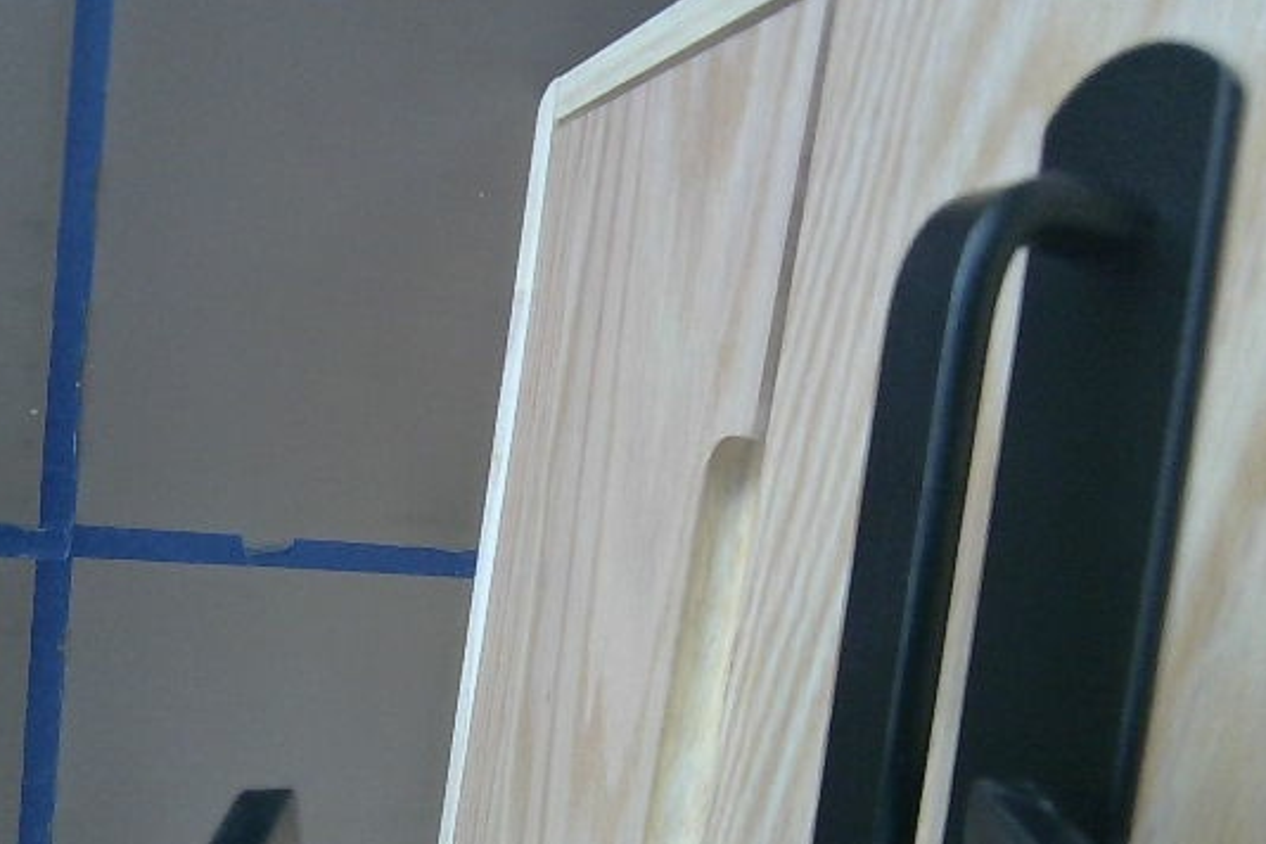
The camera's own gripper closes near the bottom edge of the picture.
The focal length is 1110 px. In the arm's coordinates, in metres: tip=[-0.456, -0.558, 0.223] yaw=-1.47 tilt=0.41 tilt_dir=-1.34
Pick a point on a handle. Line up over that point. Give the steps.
Handle: at (1117, 212)
Spot straight below the gripper: (332, 580)
Error right in the picture ~ 0.060 m
Error up in the picture ~ 0.083 m
Picture right, in the arm's axes = (cos(yaw), sin(yaw)) = (cos(-1.47), sin(-1.47)) = (0.101, -0.995)
Picture up, in the arm's axes = (-sin(yaw), cos(yaw)) = (0.995, 0.101)
Move = error right * picture right + error up * picture up = 0.060 * (0.101, -0.995) + 0.083 * (0.995, 0.101) = (0.089, -0.051) m
Target = tip + move = (-0.456, -0.558) + (0.089, -0.051) = (-0.367, -0.609) m
Distance to move = sqrt(0.089**2 + (-0.051)**2) = 0.103 m
Lined up already (within 0.02 m)? 0.103 >= 0.02, so no
